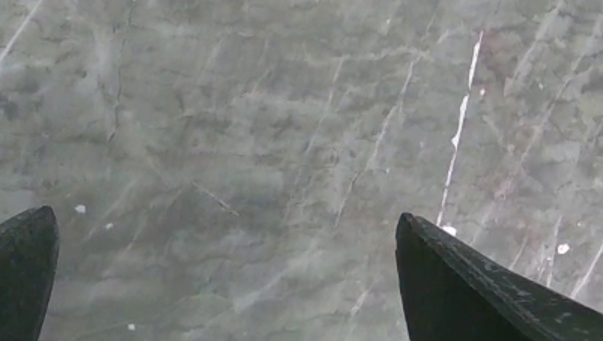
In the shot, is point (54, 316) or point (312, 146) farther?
point (312, 146)

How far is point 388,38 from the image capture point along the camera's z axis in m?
0.254

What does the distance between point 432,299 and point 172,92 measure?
4.72 inches

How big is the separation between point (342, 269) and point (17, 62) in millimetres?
142

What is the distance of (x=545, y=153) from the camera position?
0.311 meters

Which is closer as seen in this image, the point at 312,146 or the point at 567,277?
the point at 312,146

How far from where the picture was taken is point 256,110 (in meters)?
0.228

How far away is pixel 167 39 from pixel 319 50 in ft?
0.192

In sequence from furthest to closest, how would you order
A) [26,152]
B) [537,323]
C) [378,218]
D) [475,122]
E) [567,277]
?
[567,277] > [475,122] > [378,218] > [26,152] > [537,323]

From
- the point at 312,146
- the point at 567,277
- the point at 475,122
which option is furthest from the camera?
the point at 567,277

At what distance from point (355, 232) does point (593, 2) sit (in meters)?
0.166

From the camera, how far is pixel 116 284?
0.689ft

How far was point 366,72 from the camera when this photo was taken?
251 mm

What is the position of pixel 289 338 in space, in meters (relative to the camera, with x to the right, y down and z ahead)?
(-0.005, 0.064, 0.249)

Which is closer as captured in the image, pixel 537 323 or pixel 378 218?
pixel 537 323

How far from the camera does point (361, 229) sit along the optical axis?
0.260 m

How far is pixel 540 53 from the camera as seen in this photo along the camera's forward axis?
300mm

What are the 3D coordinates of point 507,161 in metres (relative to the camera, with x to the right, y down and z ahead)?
(0.091, -0.004, 0.298)

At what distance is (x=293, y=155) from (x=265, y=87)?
0.090 feet

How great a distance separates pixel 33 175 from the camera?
0.191 m

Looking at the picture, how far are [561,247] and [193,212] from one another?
0.195m

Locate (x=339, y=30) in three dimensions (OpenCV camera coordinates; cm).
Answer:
(1.3, -5.2, 24.2)

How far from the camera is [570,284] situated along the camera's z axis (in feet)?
1.094
